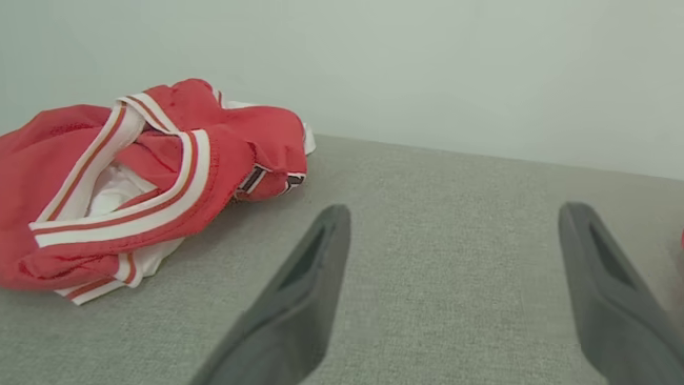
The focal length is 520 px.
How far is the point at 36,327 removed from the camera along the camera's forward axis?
0.303 meters

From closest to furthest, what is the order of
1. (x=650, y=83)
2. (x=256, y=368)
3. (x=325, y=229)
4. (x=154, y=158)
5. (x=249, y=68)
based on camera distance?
(x=256, y=368) → (x=325, y=229) → (x=154, y=158) → (x=650, y=83) → (x=249, y=68)

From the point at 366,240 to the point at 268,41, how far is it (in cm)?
42.4

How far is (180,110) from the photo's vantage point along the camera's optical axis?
1.398 feet

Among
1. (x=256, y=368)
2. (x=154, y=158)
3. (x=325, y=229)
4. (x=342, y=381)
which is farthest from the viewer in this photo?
(x=154, y=158)

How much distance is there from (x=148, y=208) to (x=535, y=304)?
0.233 metres

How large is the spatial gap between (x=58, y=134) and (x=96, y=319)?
0.199 m

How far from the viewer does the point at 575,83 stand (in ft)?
1.998

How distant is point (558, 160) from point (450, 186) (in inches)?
12.13

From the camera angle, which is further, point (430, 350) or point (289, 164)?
point (289, 164)

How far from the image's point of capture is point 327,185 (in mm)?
430

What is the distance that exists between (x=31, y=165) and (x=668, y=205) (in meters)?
0.499

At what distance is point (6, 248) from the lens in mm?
319

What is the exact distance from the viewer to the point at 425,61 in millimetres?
649

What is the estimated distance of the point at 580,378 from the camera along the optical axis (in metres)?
0.238

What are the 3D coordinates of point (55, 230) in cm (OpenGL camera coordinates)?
(-15.2, -2.1, -30.5)

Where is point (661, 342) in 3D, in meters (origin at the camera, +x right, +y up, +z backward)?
(0.046, -0.022, -0.065)

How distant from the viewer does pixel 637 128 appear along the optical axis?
0.610 meters

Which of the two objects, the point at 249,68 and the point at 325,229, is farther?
the point at 249,68

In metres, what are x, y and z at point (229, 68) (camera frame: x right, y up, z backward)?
(-0.145, 0.165, -0.722)

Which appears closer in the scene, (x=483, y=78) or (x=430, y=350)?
(x=430, y=350)

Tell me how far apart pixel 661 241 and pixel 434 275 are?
18.0cm

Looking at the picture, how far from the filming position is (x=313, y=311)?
8.8cm
